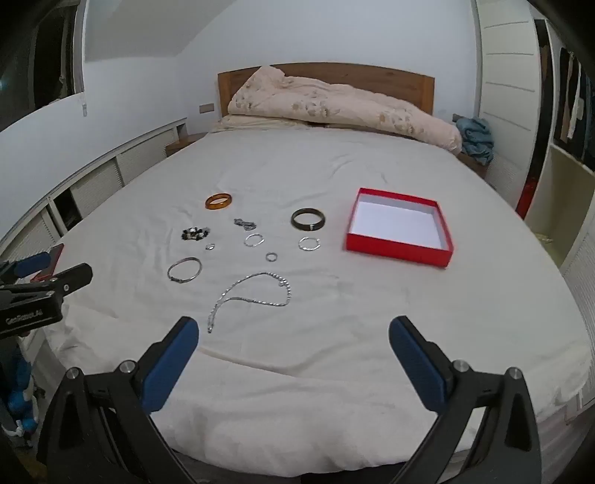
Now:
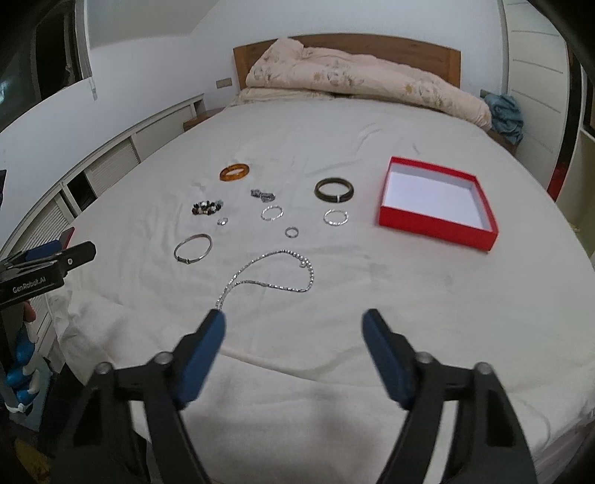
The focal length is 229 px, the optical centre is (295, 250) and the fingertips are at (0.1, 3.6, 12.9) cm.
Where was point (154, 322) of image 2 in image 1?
[151, 333]
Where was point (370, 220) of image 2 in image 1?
[339, 246]
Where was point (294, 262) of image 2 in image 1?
[273, 282]
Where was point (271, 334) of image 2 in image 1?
[257, 340]
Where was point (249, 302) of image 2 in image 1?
[237, 315]
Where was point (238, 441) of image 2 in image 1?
[236, 428]
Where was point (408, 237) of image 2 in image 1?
[371, 259]
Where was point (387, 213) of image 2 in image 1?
[353, 239]
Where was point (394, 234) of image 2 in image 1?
[359, 257]
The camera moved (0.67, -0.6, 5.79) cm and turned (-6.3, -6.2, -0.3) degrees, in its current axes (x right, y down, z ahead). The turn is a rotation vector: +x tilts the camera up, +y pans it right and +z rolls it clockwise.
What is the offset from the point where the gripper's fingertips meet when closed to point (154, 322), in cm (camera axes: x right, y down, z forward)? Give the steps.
Match in image 1: (151, 333)
Lens distortion: too large to triangulate
Estimated depth ≈ 25.8 cm
Right of the camera ≈ -19.1 cm
Down from the camera ≈ 9.8 cm
Offset = (right, down, depth) - fingertips = (-19.1, 9.8, 25.8) - (0.1, 3.6, 12.9) = (-19.2, 6.2, 12.9) cm
Between the fingers? no
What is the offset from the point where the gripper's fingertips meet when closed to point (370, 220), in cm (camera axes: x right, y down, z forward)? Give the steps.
Match in image 1: (339, 246)
Lens distortion: small
With the camera's turn undone = (339, 246) rotated by (6.3, 6.2, 0.3) degrees = (366, 220)
Disparity in x = 366 - 370 = -4 px, too small to triangulate
Estimated depth ≈ 35.3 cm
Right of the camera ≈ 12.2 cm
Down from the camera ≈ -4.8 cm
Offset = (right, down, depth) - fingertips = (12.2, -4.8, 35.3) - (0.1, 3.6, 12.9) = (12.1, -8.4, 22.4) cm
Between the fingers? no
